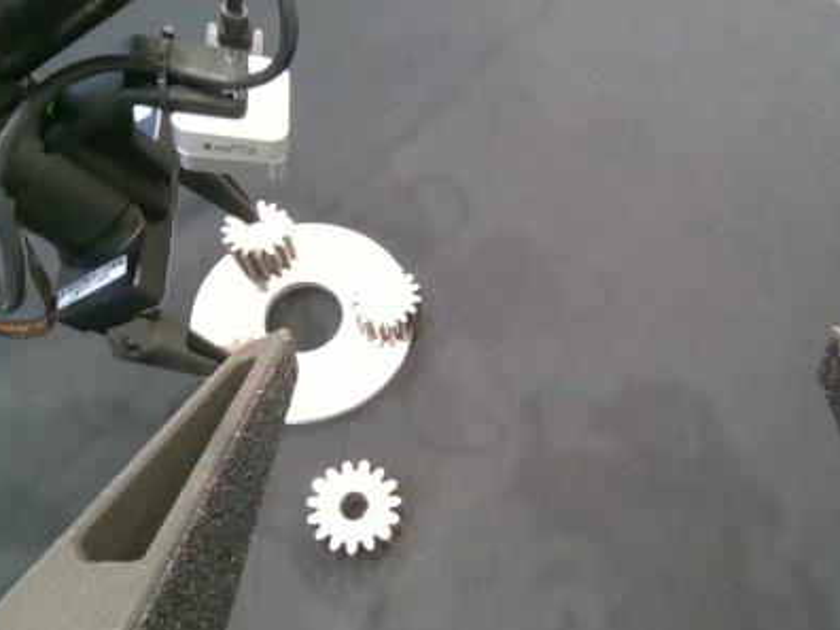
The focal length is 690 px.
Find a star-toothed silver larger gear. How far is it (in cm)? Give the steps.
Location: (355, 518)
Edge pixels: (308, 506), (399, 506)
Span in pixels = 399 - 308 = 91 px
Real span ~ 5.2 cm
Distance = focal length * real span / span in pixels = 690 * 5.2 / 91 = 39.4 cm
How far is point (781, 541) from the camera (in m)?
0.408
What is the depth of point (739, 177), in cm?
50.8
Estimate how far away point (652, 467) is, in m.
0.421
